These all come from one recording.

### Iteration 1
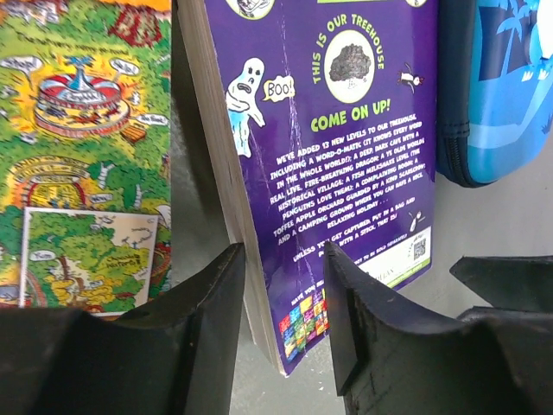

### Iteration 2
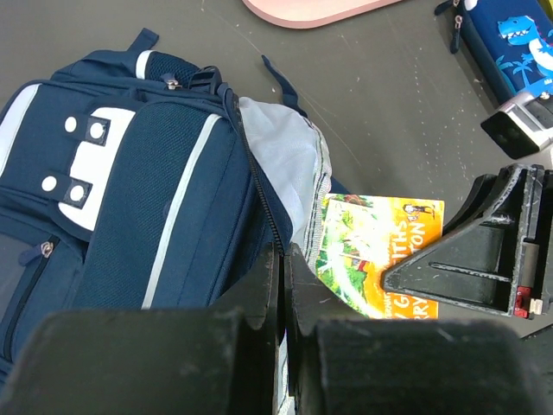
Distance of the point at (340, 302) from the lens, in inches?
3.2 inches
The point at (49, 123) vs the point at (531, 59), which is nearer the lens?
the point at (49, 123)
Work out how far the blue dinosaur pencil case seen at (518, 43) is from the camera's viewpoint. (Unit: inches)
16.0 inches
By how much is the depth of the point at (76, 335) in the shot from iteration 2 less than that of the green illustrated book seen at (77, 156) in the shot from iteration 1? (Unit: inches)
2.7 inches
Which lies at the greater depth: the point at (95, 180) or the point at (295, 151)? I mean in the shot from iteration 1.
the point at (295, 151)
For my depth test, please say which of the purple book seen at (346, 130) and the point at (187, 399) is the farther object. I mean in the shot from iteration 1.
the purple book seen at (346, 130)
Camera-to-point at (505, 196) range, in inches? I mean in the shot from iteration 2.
8.7 inches
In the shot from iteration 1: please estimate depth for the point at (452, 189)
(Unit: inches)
9.7 inches
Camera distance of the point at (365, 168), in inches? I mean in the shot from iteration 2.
16.8 inches
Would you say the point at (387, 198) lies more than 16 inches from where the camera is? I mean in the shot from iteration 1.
no
